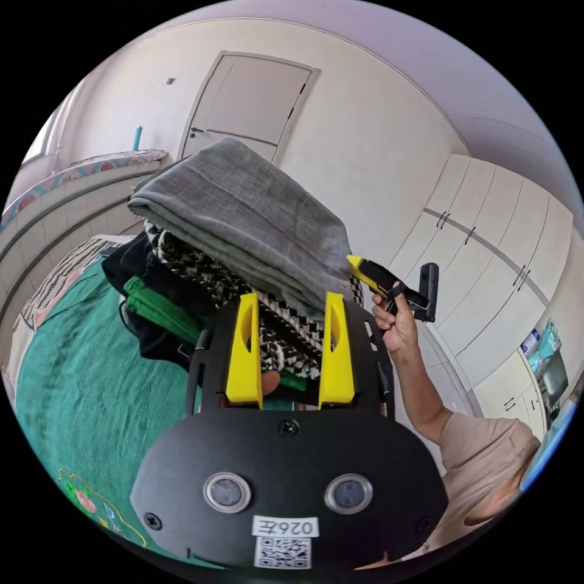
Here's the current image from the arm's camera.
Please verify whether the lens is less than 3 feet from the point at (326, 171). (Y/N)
N.
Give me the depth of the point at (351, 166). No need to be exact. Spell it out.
Six feet.
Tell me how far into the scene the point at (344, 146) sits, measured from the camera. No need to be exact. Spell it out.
Six feet.
